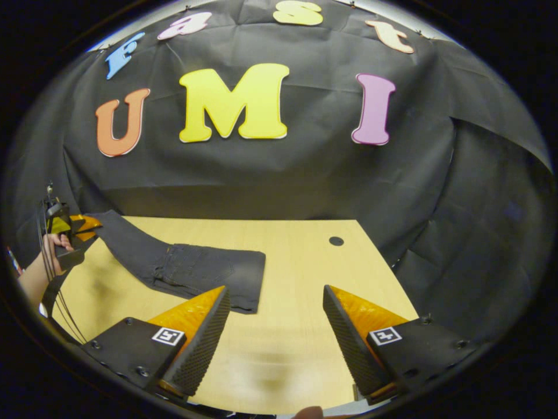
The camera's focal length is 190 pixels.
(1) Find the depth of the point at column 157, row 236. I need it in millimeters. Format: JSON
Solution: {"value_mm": 628}
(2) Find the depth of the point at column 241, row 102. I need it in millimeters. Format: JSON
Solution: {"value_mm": 506}
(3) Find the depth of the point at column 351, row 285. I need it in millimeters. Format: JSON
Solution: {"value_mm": 456}
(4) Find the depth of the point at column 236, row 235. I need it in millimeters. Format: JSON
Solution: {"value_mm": 664}
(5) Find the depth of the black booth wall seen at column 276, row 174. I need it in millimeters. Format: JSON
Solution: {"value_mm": 648}
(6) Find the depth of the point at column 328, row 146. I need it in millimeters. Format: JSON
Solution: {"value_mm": 596}
